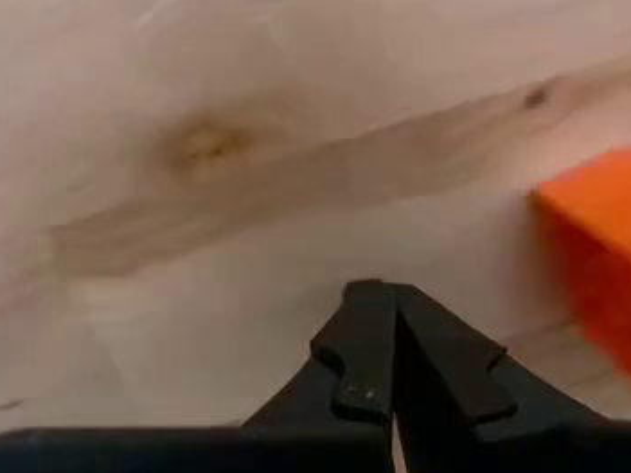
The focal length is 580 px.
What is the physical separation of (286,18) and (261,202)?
0.029 metres

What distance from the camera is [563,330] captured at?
10.8 cm

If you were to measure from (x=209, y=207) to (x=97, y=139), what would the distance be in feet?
0.065

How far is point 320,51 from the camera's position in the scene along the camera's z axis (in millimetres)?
86

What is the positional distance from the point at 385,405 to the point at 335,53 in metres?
0.051

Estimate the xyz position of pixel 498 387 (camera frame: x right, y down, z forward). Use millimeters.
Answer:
(20, 17, 65)

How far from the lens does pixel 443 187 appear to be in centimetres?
9.6

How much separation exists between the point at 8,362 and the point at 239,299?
41 millimetres

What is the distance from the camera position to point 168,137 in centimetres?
9.0

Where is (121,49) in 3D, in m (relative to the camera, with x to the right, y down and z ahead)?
(-0.028, -0.027, 0.084)

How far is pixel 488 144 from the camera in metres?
0.094

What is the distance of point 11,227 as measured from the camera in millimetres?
92

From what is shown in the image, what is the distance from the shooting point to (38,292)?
96 millimetres

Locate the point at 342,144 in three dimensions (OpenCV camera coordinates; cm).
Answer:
(0.4, -1.5, 9.2)

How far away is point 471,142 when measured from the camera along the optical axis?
0.306ft

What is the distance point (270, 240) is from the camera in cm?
9.7

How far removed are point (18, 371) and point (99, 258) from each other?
0.084ft

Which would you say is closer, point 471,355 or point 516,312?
point 471,355

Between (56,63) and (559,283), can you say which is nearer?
(56,63)

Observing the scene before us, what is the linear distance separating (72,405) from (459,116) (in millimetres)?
83

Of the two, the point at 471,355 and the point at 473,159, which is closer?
the point at 471,355
